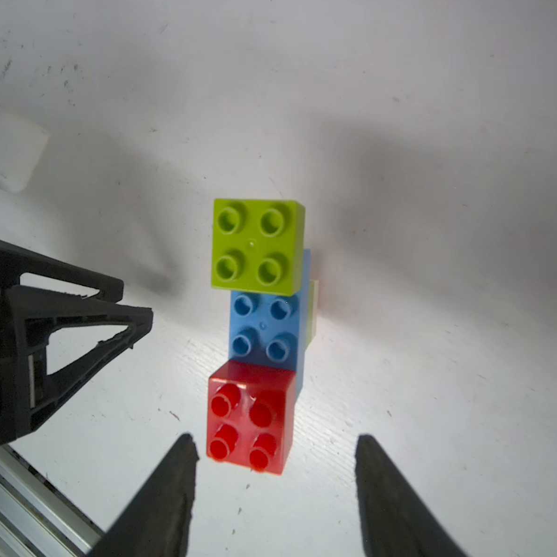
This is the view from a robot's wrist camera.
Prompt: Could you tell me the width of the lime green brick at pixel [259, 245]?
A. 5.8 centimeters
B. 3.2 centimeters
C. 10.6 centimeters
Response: B

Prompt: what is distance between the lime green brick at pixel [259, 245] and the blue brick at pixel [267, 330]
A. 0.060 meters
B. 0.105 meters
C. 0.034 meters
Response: C

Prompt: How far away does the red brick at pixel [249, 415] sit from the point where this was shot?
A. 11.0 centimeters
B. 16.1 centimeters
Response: A

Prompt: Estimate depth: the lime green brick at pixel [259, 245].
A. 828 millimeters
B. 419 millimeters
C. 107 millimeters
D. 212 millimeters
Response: C

